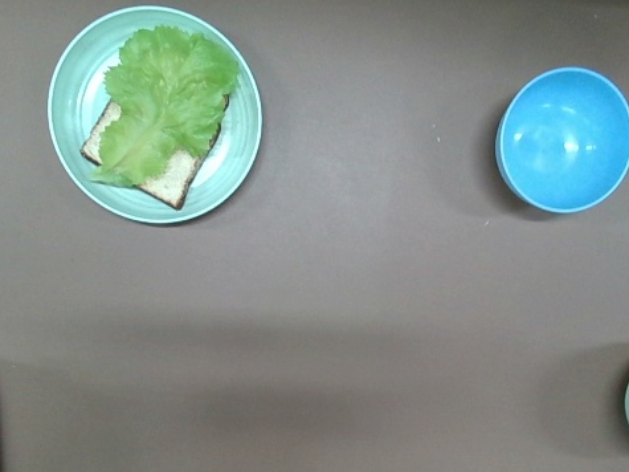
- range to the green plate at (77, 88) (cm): 48.3
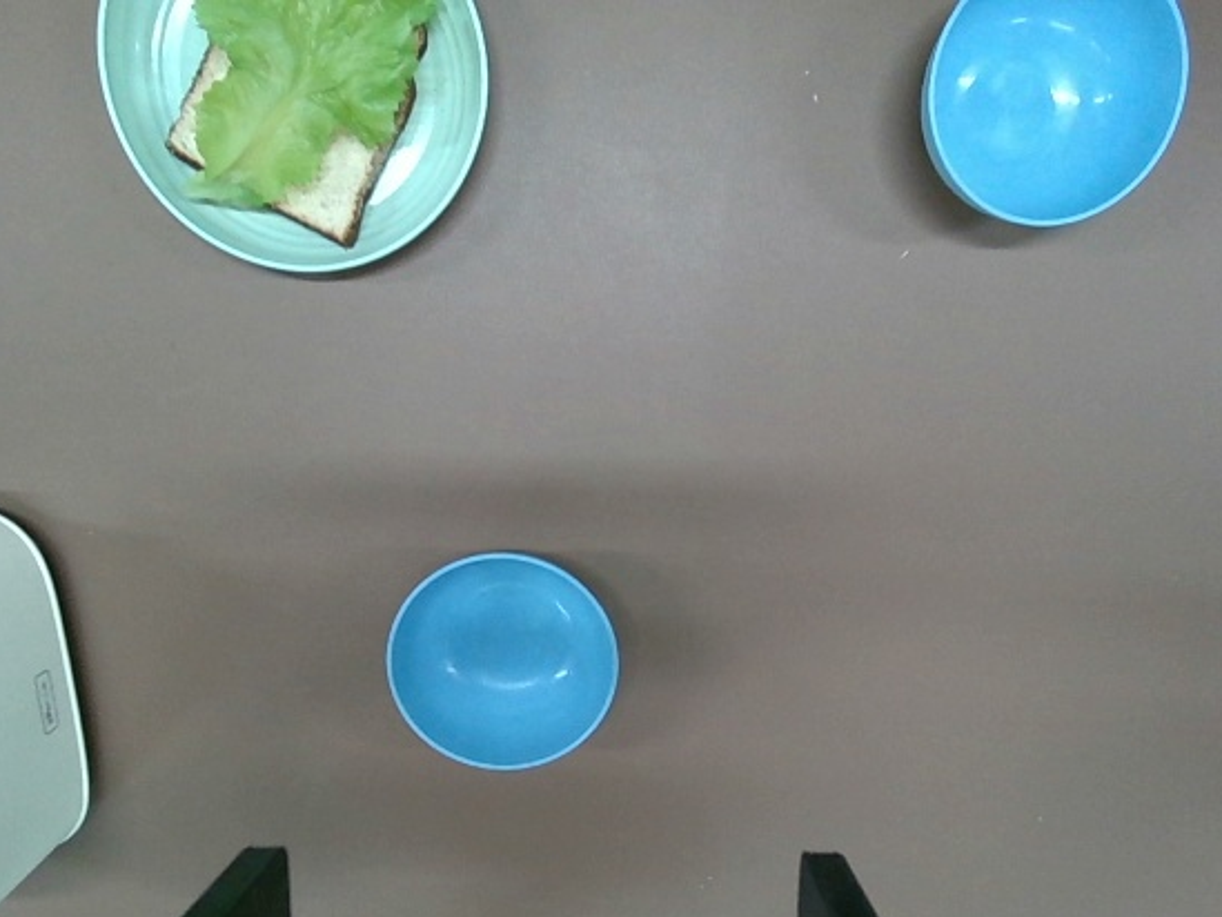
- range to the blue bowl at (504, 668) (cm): 54.3
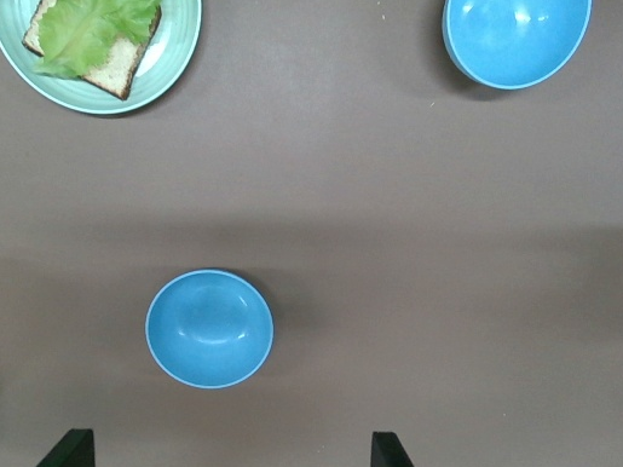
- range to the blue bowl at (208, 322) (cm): 53.3
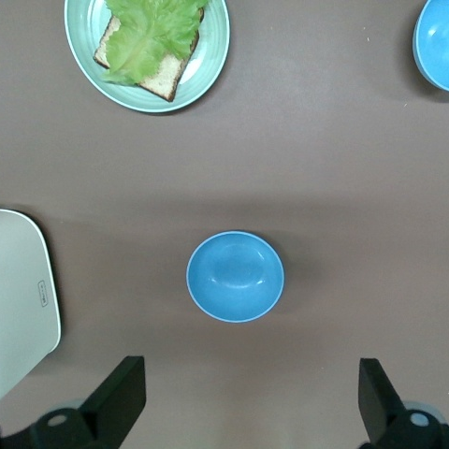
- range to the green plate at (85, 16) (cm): 44.3
